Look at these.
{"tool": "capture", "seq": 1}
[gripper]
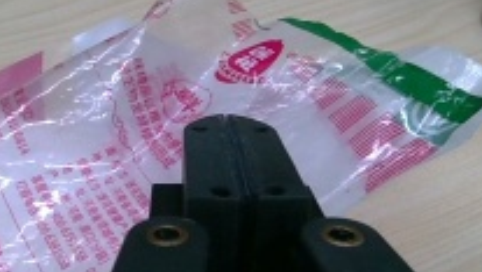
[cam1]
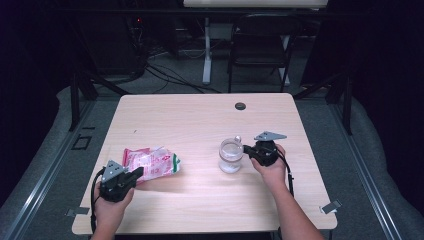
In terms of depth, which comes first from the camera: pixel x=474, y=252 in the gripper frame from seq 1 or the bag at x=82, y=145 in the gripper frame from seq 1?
I'd say the bag at x=82, y=145 in the gripper frame from seq 1.
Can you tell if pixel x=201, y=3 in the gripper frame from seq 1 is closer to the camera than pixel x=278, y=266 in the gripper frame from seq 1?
no
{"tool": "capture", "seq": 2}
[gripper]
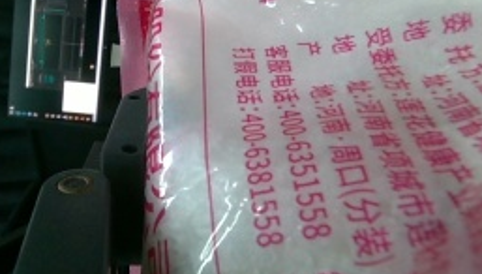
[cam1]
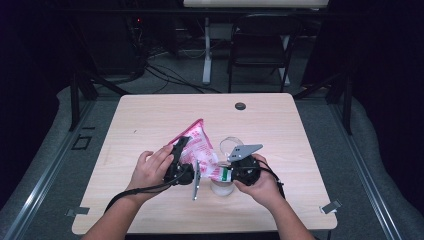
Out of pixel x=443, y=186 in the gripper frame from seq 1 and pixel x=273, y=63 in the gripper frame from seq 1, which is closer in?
The closer one is pixel x=273, y=63 in the gripper frame from seq 1.
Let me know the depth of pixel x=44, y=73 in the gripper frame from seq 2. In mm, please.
It's about 1928 mm away.
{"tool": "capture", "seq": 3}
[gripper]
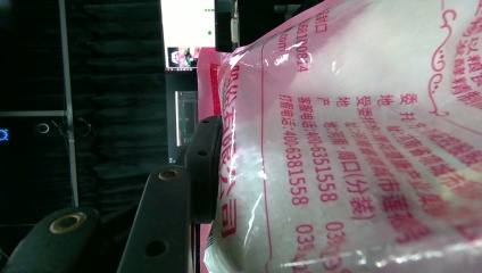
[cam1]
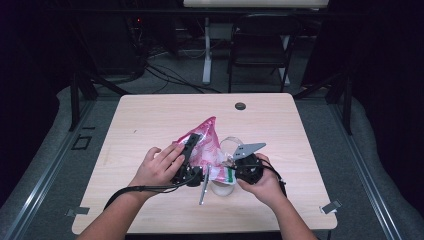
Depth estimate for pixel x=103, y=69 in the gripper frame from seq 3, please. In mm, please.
It's roughly 2524 mm from the lens.
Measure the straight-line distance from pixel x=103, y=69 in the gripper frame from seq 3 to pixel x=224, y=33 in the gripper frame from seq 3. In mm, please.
It's about 1328 mm.
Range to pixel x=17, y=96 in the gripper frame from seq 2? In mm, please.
Maybe 1923 mm.
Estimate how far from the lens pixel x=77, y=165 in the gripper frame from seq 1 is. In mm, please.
Roughly 158 mm from the viewpoint.
